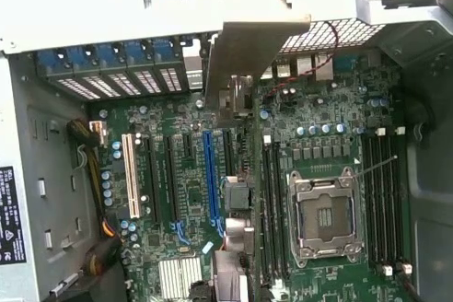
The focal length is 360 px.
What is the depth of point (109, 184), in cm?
37.4
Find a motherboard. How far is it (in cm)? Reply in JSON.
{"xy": [177, 170], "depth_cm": 37.8}
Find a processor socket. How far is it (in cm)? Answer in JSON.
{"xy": [322, 204], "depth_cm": 37.8}
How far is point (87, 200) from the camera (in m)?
0.35
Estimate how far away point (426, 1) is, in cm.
24.1
